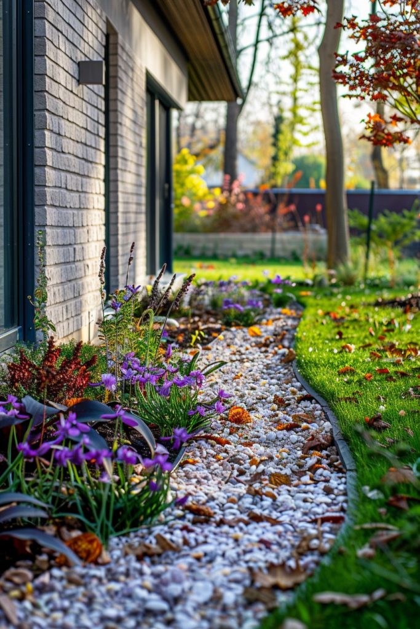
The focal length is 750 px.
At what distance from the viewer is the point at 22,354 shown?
370cm

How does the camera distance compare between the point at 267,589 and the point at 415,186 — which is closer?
the point at 267,589

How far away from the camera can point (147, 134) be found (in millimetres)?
9594

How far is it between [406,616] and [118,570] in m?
0.89

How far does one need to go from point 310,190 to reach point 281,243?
13.0 ft

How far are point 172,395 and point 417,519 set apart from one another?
1.53m

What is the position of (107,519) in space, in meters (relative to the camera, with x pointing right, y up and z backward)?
(-0.37, -0.74, -2.72)

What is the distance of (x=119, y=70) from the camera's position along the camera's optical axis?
267 inches

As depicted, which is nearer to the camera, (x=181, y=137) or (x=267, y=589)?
(x=267, y=589)

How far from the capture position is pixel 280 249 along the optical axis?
1753 cm

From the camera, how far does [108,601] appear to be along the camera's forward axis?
7.21ft

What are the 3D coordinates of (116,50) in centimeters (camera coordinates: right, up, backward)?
(-83, 233, -665)

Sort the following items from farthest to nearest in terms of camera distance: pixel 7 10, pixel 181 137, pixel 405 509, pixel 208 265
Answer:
pixel 181 137, pixel 208 265, pixel 7 10, pixel 405 509

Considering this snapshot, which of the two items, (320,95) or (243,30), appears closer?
(320,95)

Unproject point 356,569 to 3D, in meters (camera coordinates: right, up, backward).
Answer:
(0.43, -0.76, -2.22)

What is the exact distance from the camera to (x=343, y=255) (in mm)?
12516

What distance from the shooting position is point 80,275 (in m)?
5.40

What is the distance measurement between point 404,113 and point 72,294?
3.16 m

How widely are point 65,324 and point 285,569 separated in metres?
3.00

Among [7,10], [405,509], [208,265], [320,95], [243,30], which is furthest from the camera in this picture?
[243,30]

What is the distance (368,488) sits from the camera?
2.87 m

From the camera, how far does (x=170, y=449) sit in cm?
356

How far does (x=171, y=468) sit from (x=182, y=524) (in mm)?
230
